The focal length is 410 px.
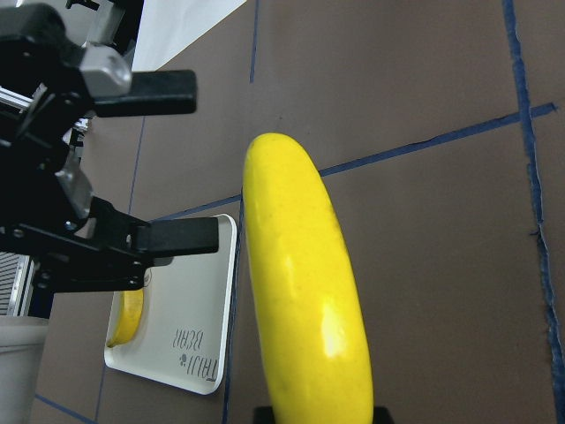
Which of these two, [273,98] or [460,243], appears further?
[273,98]

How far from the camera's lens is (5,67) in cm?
16.6

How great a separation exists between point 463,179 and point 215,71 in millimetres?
562

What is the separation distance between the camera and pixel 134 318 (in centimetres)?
76.4

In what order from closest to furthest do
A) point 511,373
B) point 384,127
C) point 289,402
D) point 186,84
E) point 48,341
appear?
point 289,402
point 186,84
point 511,373
point 384,127
point 48,341

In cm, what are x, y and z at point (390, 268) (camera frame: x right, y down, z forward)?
(11.4, 6.1, 43.6)

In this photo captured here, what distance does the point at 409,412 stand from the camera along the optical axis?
38.6 cm

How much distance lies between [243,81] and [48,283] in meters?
0.55

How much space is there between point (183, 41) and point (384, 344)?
1.06 m

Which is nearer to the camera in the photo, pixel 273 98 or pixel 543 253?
pixel 543 253

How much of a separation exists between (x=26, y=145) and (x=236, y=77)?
0.59 meters

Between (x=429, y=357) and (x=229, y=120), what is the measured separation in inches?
20.00

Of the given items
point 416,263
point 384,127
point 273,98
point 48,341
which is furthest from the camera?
point 48,341

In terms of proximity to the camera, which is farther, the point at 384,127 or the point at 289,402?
the point at 384,127

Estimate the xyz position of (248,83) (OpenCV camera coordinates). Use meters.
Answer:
(-0.061, -0.221, 0.711)

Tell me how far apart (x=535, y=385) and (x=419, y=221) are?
0.17 m

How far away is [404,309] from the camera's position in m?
0.41

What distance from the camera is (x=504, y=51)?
0.40 m

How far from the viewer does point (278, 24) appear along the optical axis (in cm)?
69.0

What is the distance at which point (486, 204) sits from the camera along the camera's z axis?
38.1 centimetres

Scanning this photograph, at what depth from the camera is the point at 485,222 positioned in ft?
1.24

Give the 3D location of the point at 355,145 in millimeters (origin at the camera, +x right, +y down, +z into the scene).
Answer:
(90, -82, 510)

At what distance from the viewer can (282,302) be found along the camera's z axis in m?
0.13
